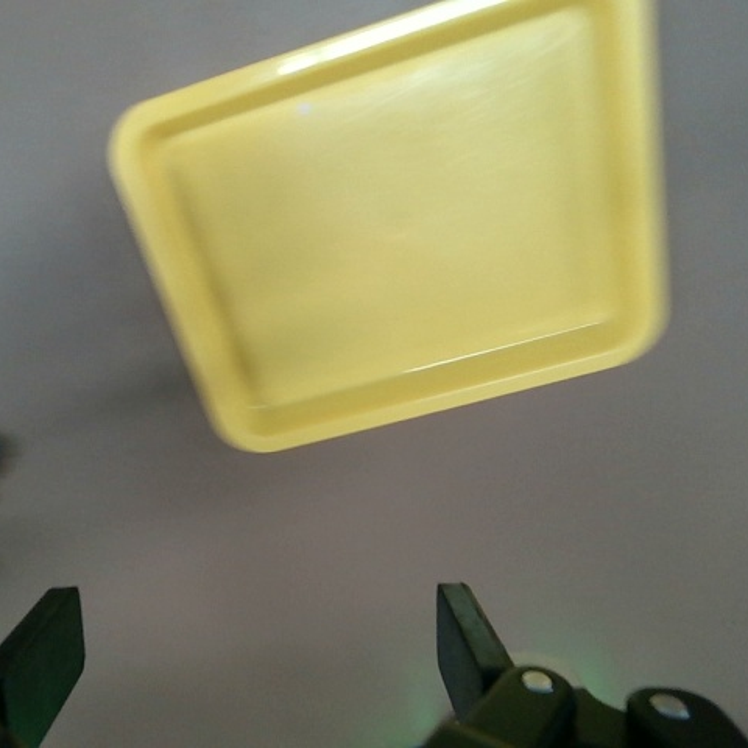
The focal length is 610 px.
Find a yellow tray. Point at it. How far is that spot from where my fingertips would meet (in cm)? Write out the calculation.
Where the fingertips would meet: pixel (260, 596), depth ≈ 16.4 cm
Yellow tray: pixel (407, 232), depth ≈ 42.7 cm
Forward = object depth - fingertip depth = 42.7 - 16.4 = 26.3 cm
Right of the fingertips ≈ 8.7 cm
Down from the fingertips ≈ -16.2 cm
Distance = √(forward² + right² + down²) = √(26.3² + 8.7² + (-16.2)²) = 32.1 cm
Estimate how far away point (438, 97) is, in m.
0.390
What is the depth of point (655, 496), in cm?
51.6
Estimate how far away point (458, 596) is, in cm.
13.8
